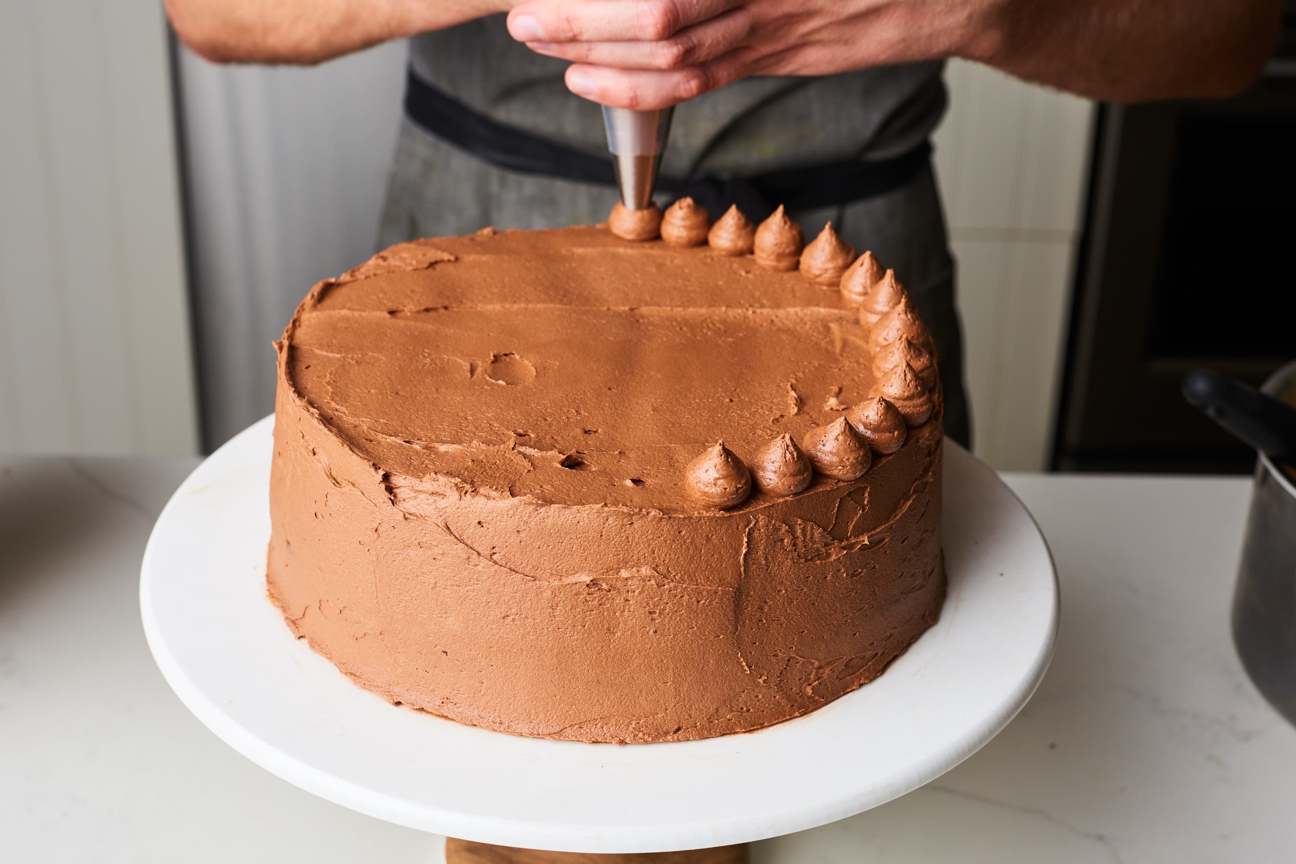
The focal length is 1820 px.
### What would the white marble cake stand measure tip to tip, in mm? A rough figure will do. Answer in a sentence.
In real life, the white marble cake stand is about 280 mm long.

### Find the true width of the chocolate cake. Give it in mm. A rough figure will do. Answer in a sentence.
In reality, the chocolate cake is 225 mm wide.

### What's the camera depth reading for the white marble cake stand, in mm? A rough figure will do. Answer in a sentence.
From where the picture was taken, the white marble cake stand is about 585 mm away.

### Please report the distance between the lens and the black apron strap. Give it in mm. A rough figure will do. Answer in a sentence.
The black apron strap has a depth from the camera of 883 mm.

